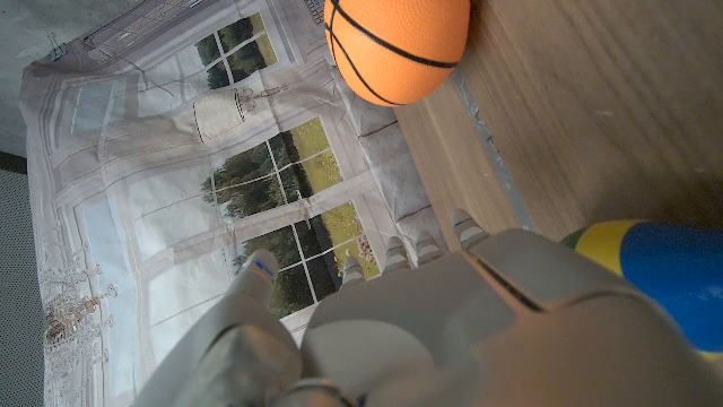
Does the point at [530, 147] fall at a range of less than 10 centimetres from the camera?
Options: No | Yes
No
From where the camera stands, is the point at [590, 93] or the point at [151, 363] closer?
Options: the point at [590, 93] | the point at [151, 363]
the point at [590, 93]
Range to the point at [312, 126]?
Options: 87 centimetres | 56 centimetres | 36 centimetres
56 centimetres
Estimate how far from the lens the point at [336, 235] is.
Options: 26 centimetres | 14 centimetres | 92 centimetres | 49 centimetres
49 centimetres
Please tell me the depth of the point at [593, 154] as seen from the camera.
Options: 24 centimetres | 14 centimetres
14 centimetres
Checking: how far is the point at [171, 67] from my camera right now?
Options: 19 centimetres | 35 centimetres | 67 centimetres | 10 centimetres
67 centimetres
